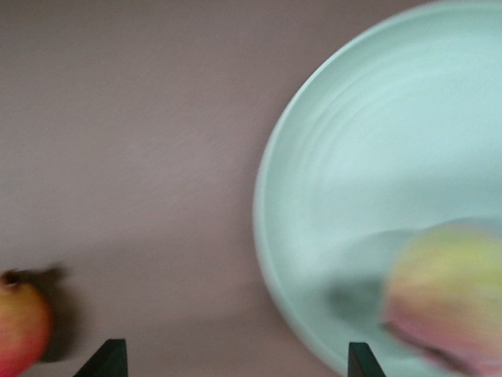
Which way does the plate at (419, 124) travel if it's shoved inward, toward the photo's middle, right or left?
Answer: left
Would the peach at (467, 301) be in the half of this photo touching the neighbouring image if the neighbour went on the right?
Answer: yes
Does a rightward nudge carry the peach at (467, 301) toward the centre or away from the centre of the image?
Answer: away from the centre
